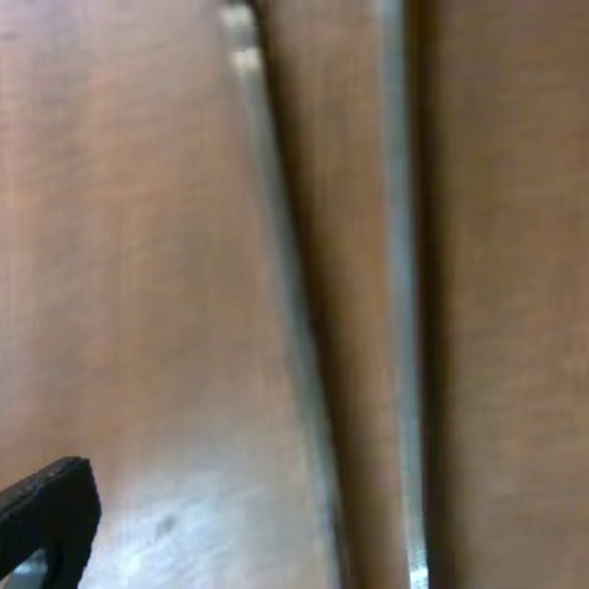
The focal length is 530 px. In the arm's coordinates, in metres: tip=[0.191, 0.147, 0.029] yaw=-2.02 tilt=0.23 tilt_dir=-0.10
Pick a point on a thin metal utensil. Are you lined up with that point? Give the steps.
Thin metal utensil: pixel (305, 352)
Going straight down, the gripper lands at: (362, 388)
Error right in the picture ≈ -0.016 m
Error up in the picture ≈ 0.009 m
Picture right, in the arm's axes = (cos(yaw), sin(yaw)) = (cos(-2.02), sin(-2.02)) = (-0.434, -0.901)
Picture up, in the arm's axes = (-sin(yaw), cos(yaw)) = (0.901, -0.434)
Move = error right × picture right + error up × picture up = -0.016 × (-0.434, -0.901) + 0.009 × (0.901, -0.434) = (0.015, 0.011) m
Goal = tip + move = (0.191, 0.147) + (0.015, 0.011) = (0.206, 0.158) m
Distance to move = √(0.015² + 0.011²) = 0.019 m
Lined up (within 0.02 m)? 0.019 < 0.02, so yes
